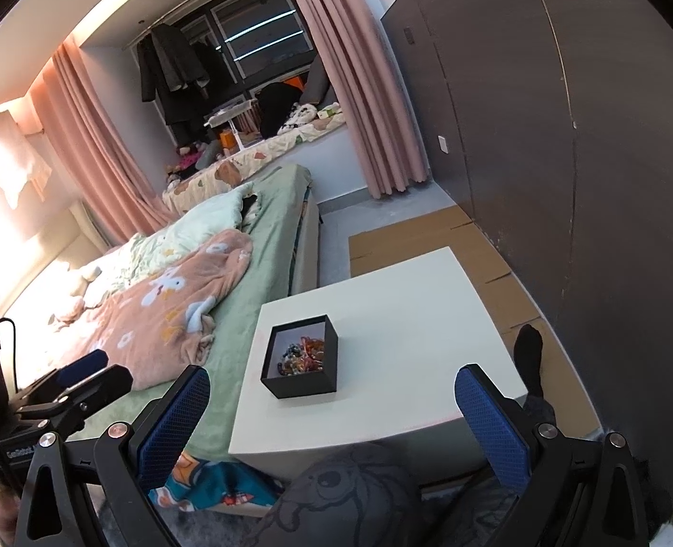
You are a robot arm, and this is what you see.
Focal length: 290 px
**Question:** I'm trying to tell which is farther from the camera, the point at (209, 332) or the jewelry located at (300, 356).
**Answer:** the point at (209, 332)

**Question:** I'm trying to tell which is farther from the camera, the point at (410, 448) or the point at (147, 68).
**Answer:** the point at (147, 68)

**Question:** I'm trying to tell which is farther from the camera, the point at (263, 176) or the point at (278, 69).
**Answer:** the point at (278, 69)

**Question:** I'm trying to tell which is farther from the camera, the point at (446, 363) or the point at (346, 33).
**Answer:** the point at (346, 33)

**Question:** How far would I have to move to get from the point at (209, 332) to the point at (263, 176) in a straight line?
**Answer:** approx. 136.5 centimetres

